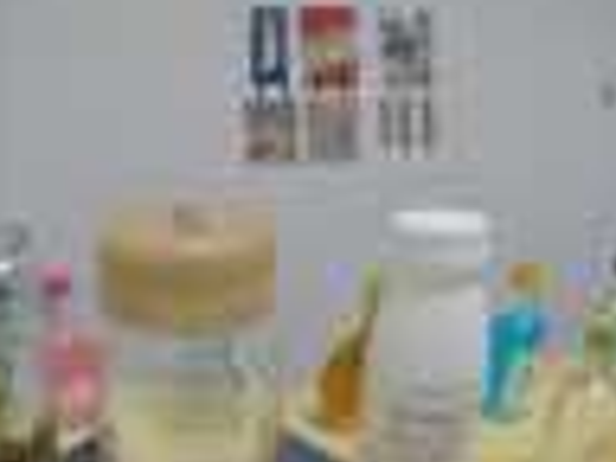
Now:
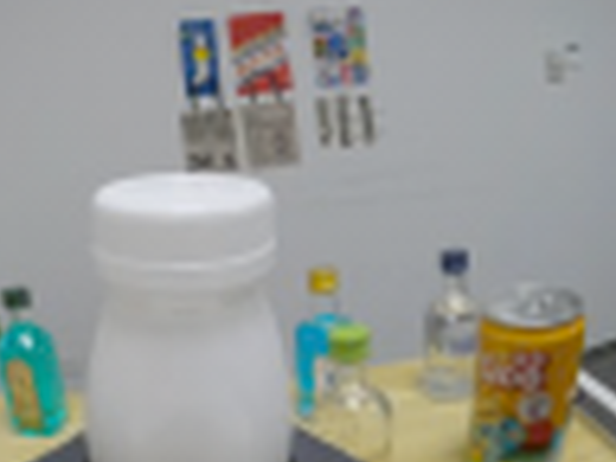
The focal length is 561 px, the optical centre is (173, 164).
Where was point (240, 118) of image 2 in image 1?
[304, 111]
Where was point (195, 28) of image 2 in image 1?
[266, 16]
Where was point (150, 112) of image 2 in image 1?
[215, 99]
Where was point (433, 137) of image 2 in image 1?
[490, 149]
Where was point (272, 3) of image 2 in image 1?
out of view
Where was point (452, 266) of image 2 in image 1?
out of view
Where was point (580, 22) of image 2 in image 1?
out of view
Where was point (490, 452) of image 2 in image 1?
out of view
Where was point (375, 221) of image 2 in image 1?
hidden
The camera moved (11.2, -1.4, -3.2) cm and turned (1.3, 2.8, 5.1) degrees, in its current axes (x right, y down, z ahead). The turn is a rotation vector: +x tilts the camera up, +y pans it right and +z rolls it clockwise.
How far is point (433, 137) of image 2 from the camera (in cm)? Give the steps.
In image 1: (490, 149)
Lens distortion: too large to triangulate
Depth by eye ≈ 197.5 cm
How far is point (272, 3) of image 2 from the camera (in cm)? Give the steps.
In image 1: out of view, so can't triangulate
Depth by eye ≈ 198.5 cm
